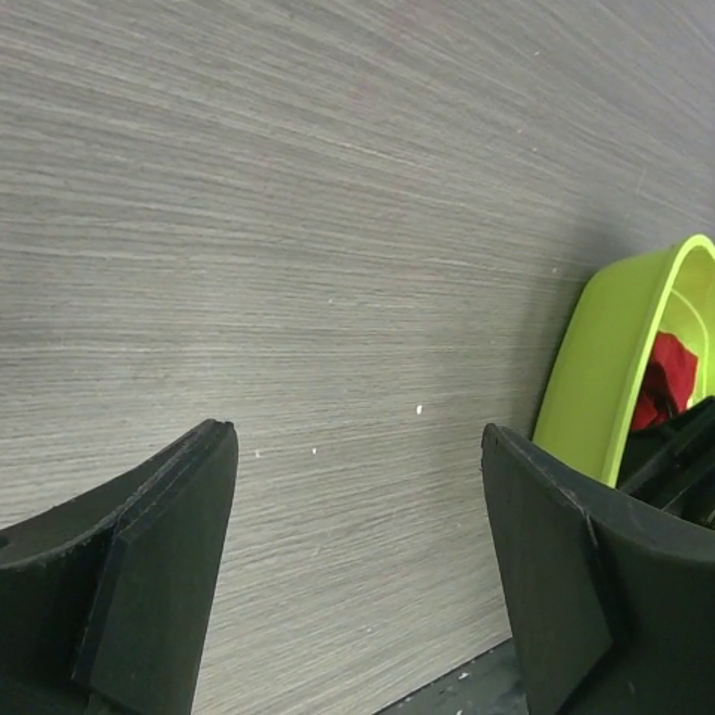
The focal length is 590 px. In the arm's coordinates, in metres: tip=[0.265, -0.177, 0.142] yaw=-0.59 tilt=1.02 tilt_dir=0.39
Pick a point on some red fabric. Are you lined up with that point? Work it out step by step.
Red fabric: pixel (665, 393)
Where the gripper would land if lowered vertically: (151, 384)
Error right in the image: about 0.403 m
Error up in the image: about -0.039 m
Image right, in the arm's axes = (cos(yaw), sin(yaw)) = (cos(-0.59), sin(-0.59)) = (0.831, -0.556)
Image up, in the arm's axes = (-sin(yaw), cos(yaw)) = (0.556, 0.831)
Move = error right * image right + error up * image up = 0.403 * (0.831, -0.556) + (-0.039) * (0.556, 0.831) = (0.313, -0.256) m
New position = tip + move = (0.265, -0.177) + (0.313, -0.256) = (0.578, -0.433) m
Distance to move = sqrt(0.313^2 + (-0.256)^2) = 0.404 m
Lined up (within 0.02 m)? 0.404 >= 0.02, so no
